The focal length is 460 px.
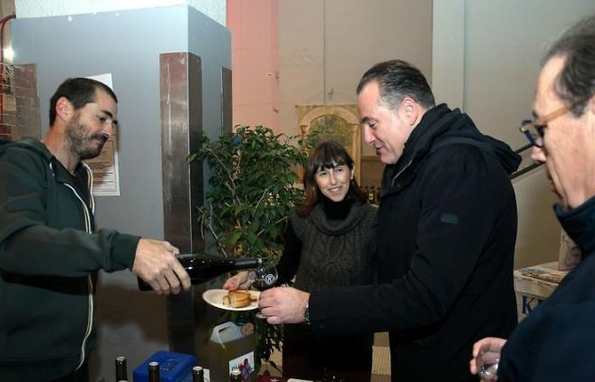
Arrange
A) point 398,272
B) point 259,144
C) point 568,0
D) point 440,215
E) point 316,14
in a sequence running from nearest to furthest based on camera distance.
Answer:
point 440,215, point 398,272, point 259,144, point 568,0, point 316,14

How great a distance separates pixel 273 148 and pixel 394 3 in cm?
418

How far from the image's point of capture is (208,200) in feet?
8.40

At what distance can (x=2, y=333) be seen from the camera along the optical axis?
5.14 feet

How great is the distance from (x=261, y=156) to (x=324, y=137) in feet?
1.68

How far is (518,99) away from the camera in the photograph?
4.63 meters

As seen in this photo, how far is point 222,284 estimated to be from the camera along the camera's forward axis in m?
2.74

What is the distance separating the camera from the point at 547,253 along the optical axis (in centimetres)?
434

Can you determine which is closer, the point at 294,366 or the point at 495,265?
the point at 495,265

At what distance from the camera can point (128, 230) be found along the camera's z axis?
2.48 metres

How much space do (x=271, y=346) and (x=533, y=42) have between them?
3989mm

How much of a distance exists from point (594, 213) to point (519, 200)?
3.95 meters

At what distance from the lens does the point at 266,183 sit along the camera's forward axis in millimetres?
2486

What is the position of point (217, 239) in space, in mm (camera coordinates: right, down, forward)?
(-438, 267, 2528)

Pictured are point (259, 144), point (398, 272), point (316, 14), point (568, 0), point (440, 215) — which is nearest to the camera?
point (440, 215)

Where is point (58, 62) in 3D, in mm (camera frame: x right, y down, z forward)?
(-1287, -690, 2485)

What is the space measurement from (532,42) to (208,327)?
417cm

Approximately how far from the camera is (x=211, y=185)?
2.57 metres

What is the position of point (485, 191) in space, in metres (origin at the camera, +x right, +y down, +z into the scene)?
(0.51, 0.00, 1.25)

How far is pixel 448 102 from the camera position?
4.78 meters

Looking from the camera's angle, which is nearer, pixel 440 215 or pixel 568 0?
pixel 440 215

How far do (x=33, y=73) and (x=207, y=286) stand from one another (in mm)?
1512

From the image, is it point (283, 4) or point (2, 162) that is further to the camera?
point (283, 4)
